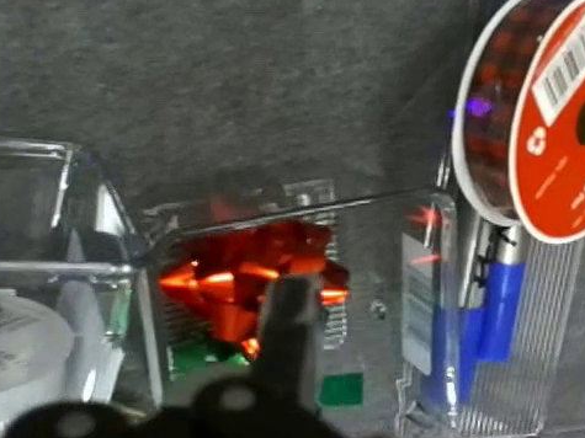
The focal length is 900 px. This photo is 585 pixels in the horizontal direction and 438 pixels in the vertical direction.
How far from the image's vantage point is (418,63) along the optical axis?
363 mm

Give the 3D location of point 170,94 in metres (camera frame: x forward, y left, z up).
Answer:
(0.332, 0.043, 0.045)

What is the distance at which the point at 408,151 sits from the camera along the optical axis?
14.65 inches

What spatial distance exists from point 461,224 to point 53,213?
0.165 m

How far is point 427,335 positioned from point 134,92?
16.0 cm

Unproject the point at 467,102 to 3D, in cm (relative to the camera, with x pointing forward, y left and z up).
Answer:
(35.4, -7.0, 4.6)

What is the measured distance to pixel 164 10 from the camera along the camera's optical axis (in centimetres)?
32.4

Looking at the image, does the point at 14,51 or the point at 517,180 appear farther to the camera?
the point at 517,180

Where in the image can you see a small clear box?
(381, 265)

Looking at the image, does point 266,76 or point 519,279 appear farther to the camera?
point 519,279

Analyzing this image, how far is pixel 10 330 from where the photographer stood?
235 mm

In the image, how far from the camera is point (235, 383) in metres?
0.118

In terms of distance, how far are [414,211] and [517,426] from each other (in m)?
0.131

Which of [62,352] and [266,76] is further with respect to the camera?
[266,76]

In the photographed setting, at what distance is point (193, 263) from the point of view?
1.086 ft

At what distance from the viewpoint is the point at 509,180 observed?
0.347m

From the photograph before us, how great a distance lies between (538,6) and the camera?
0.346 meters

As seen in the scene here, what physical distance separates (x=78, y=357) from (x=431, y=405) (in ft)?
0.677
